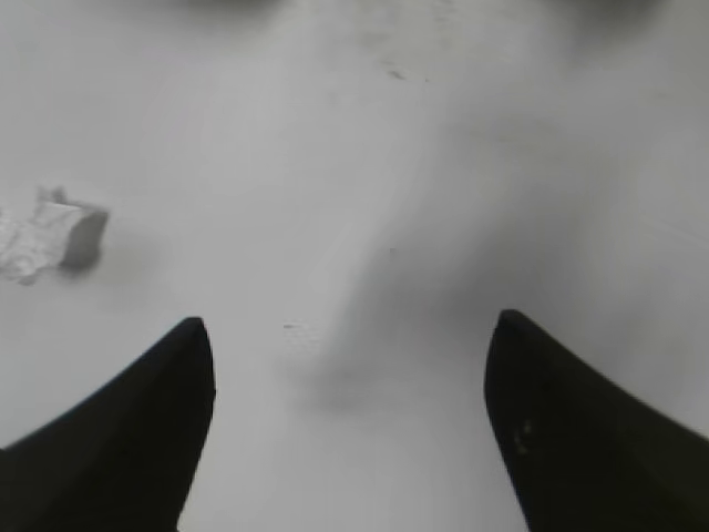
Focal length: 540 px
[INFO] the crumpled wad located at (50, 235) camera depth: 25.1 centimeters.
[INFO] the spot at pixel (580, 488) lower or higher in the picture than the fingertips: Lower.
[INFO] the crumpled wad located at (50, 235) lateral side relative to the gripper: Left.
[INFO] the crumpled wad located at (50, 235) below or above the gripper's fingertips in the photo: Above.
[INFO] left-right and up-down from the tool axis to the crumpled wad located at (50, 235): Left 13.5 centimeters; down 2.6 centimeters.
